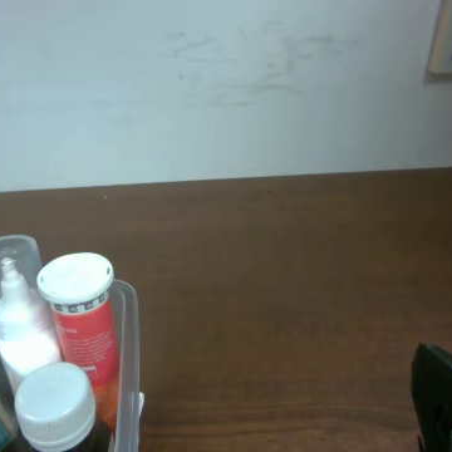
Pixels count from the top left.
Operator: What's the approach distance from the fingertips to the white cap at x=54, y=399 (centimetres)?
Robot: Roughly 4 cm.
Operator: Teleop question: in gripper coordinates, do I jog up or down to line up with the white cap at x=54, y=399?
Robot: Down.
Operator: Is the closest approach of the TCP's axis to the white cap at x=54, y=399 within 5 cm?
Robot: No.
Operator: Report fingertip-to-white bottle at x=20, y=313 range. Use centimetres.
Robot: Roughly 13 cm.
